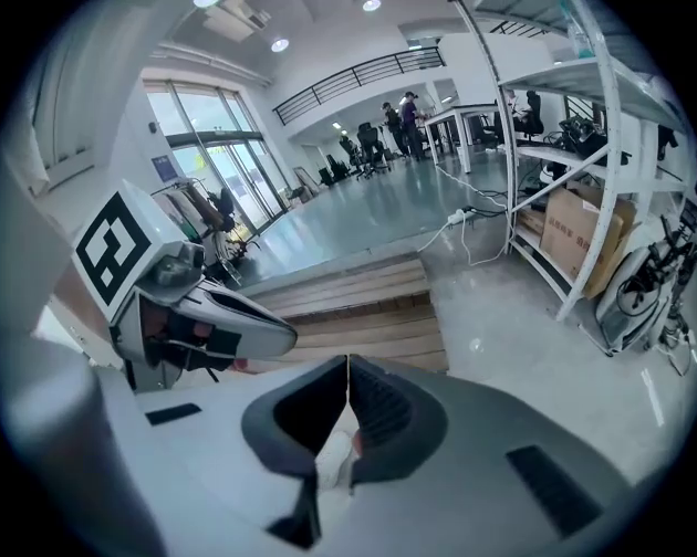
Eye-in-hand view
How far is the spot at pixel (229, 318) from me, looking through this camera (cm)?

Around 10.7 centimetres.

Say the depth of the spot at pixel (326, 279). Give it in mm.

It's 1167 millimetres away.

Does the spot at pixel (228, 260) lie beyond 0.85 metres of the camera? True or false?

true

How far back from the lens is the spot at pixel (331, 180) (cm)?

Around 494.3 centimetres.

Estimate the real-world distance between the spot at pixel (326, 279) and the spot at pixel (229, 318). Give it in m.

Best guess: 1.062 metres.

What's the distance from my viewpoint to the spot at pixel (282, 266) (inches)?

The spot at pixel (282, 266) sits about 56.9 inches away.

